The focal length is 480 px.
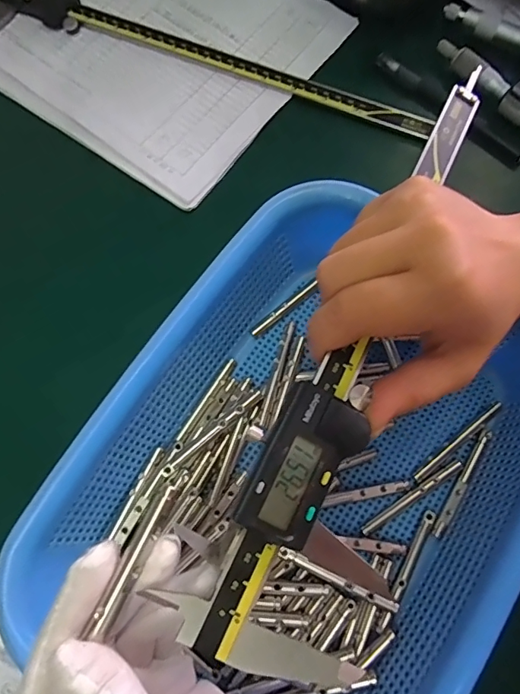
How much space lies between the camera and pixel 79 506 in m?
0.258

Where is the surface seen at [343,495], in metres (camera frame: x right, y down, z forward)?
(0.051, 0.089, 0.284)

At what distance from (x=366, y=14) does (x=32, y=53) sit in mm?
264

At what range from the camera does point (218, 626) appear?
6.62 inches

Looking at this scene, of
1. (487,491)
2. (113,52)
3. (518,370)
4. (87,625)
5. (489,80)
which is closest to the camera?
(87,625)

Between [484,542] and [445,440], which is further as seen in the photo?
[445,440]

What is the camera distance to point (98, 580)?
163 millimetres

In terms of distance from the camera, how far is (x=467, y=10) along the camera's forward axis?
0.364m

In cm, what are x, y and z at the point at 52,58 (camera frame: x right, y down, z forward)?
(-16.1, -22.5, 39.6)

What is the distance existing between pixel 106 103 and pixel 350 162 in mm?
197

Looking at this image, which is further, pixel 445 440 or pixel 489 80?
pixel 489 80

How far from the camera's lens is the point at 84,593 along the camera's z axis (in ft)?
0.529

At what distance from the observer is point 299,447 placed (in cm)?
18.4

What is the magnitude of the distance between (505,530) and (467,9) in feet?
1.241

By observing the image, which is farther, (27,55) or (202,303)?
(27,55)

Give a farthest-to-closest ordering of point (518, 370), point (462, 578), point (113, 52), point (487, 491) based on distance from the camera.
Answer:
point (113, 52)
point (518, 370)
point (487, 491)
point (462, 578)

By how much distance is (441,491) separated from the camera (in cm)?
28.6

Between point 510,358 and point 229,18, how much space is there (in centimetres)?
34.2

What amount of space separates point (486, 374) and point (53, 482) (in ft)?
0.855

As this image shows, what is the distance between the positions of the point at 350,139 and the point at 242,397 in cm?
23.2

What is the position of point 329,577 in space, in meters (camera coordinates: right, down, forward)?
(0.040, 0.131, 0.268)

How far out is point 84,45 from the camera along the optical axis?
396 mm

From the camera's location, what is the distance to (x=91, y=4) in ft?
1.344
